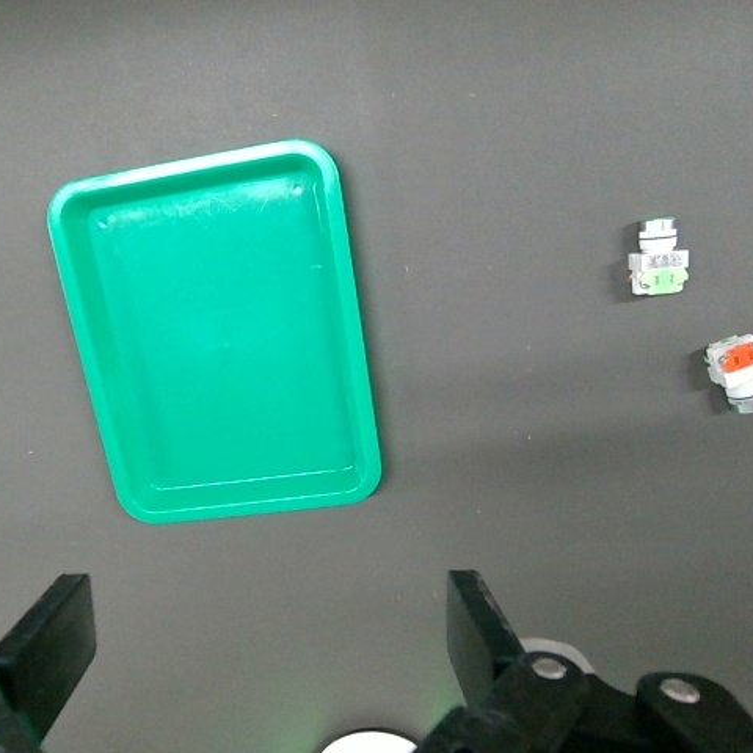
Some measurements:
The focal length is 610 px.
Prompt: how much sideways and how much vertical for the gripper to target the green tray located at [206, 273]
a) left: 3.5 inches and down: 5.1 inches
b) left: 3.5 inches and up: 5.1 inches
c) right: 3.5 inches and up: 5.1 inches
d) right: 3.5 inches and down: 5.1 inches
Response: b)

Prompt: fingertips to the green tray, forward component along the approach axis only?
a) 16.5 inches
b) 28.2 inches
Response: a)

